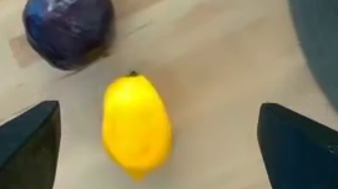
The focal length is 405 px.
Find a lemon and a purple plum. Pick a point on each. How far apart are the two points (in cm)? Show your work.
Lemon: at (136, 123), depth ~ 26.3 cm
Purple plum: at (68, 21), depth ~ 25.9 cm
Gap in the image plane ~ 7.9 cm
Depth gap = 26.3 - 25.9 = 0.4 cm
Straight-line distance = sqrt(gap in the image plane**2 + depth gap**2) = sqrt(7.9**2 + 0.4**2) = 7.9 cm
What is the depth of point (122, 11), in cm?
30.6
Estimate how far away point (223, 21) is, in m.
0.30
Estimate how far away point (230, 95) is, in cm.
29.5
